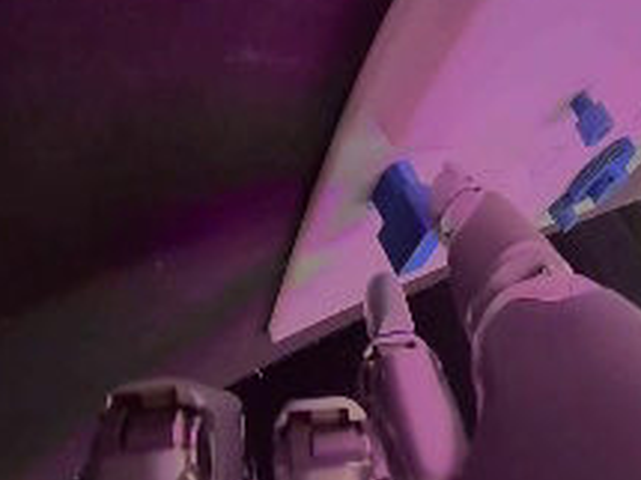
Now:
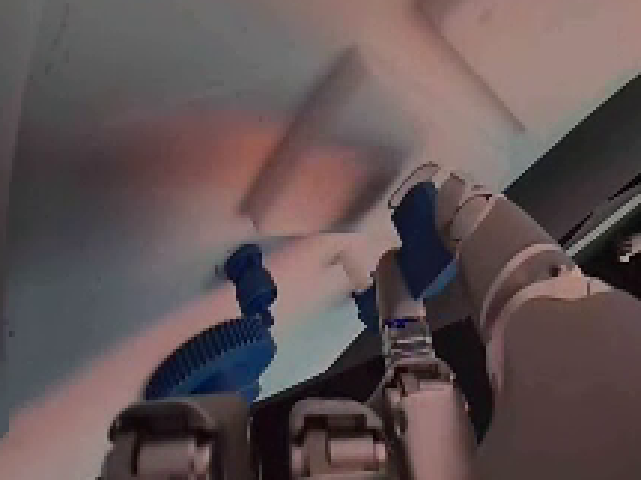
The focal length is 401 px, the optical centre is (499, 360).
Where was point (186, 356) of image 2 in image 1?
[610, 149]
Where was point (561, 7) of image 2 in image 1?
out of view
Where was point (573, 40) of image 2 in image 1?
out of view
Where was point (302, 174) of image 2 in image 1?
out of view
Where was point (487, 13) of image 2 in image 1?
out of view
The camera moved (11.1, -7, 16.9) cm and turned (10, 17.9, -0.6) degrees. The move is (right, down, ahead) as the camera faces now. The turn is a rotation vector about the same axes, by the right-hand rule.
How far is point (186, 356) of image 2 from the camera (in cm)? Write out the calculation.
Same point in image 1: (610, 149)
Lens distortion: too large to triangulate
Estimated depth ≈ 12.5 cm
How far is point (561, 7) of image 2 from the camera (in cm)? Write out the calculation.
Same point in image 1: out of view, so can't triangulate
Estimated depth ≈ 10.2 cm
